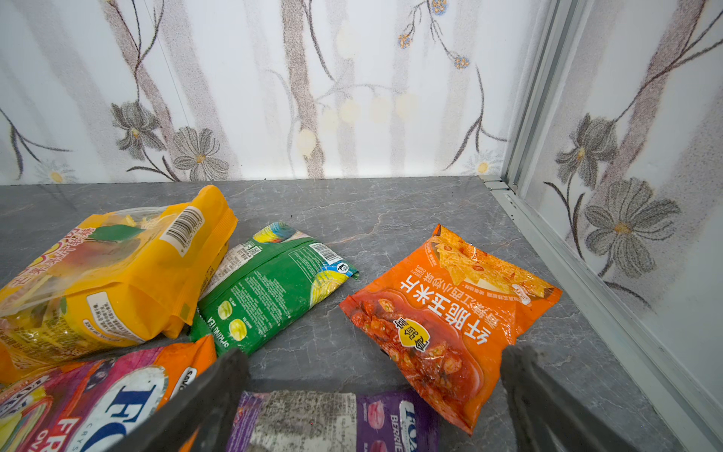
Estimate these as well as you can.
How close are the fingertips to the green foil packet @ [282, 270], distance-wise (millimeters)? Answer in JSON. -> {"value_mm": 171}
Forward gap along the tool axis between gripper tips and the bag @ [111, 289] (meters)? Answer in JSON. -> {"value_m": 0.070}
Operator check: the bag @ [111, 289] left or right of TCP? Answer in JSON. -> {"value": "left"}
